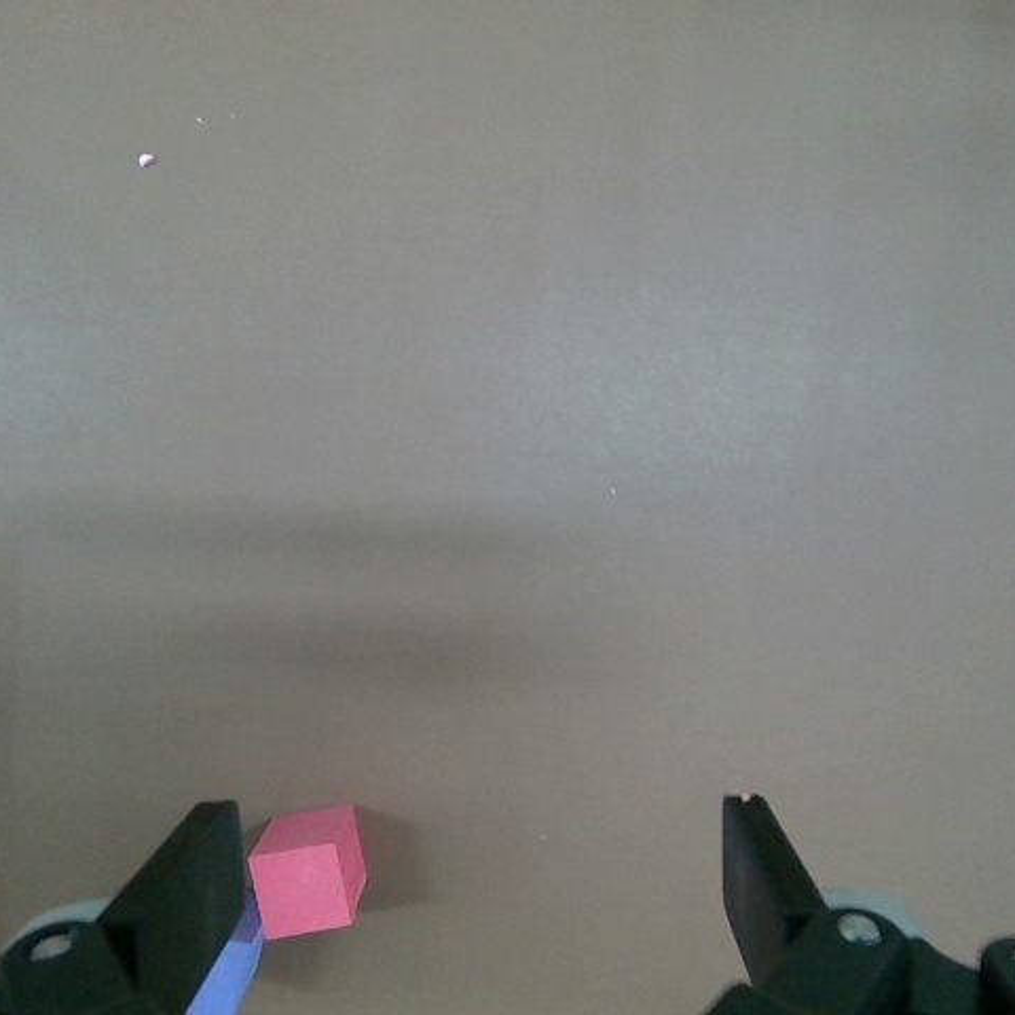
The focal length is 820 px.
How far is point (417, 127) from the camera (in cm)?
55.6
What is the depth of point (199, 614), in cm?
58.4
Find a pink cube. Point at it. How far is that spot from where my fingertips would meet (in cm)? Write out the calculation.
Where the fingertips would meet: at (483, 808), depth ~ 16.4 cm
Pink cube: at (309, 876), depth ~ 53.7 cm
Forward = object depth - fingertip depth = 53.7 - 16.4 = 37.3 cm
Right of the fingertips ~ -14.0 cm
Down from the fingertips ~ 18.2 cm
Total distance = sqrt(forward**2 + right**2 + down**2) = sqrt(37.3**2 + (-14.0)**2 + 18.2**2) = 43.8 cm
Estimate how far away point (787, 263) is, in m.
0.56
